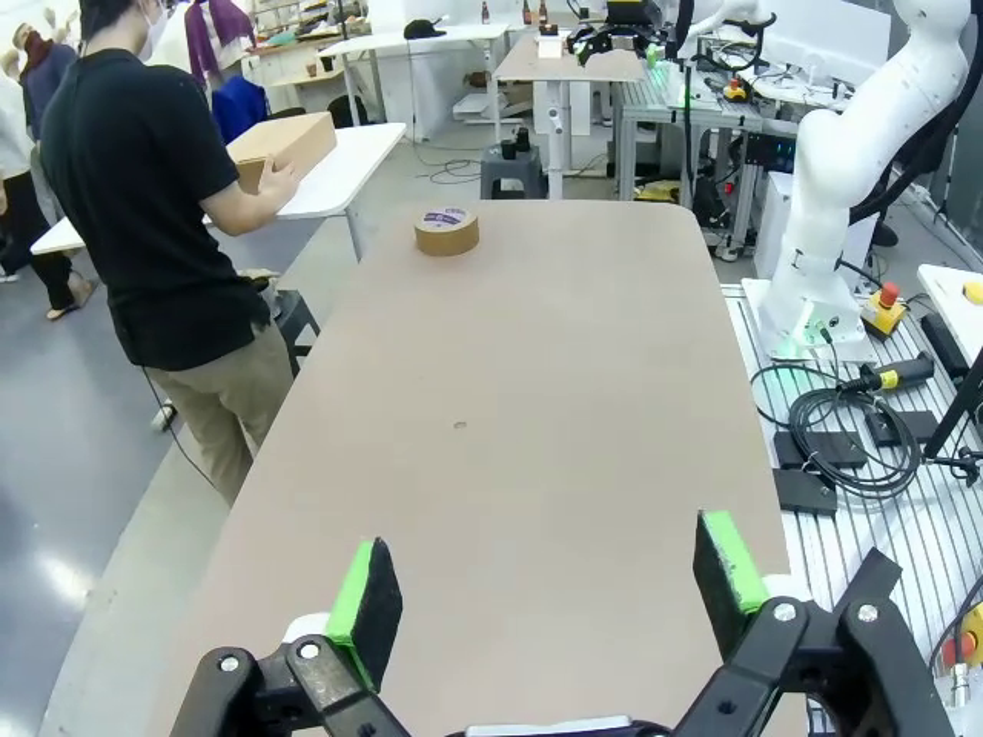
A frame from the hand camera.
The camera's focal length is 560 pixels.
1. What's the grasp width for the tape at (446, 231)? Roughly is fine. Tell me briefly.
Around 0.11 m, I'd say.
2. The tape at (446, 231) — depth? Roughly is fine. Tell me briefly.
Around 0.89 m.
